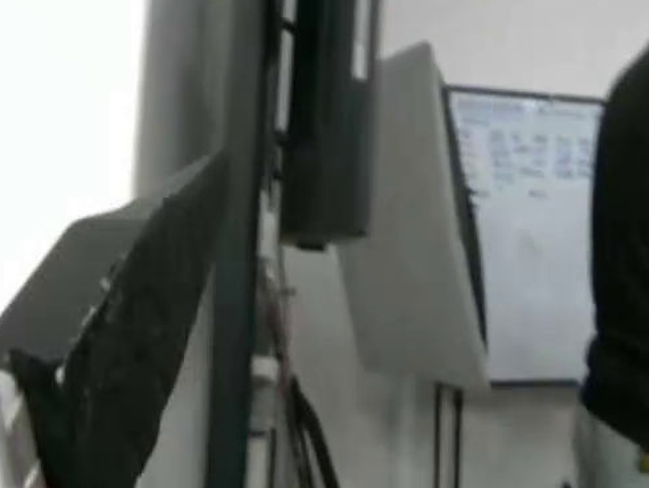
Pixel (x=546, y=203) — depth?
~104.9 inches
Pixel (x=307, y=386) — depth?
~109.6 inches
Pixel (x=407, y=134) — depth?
~63.3 inches
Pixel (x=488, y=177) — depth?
~104.2 inches
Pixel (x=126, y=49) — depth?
~26.3 inches
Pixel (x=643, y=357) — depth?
~42.3 inches
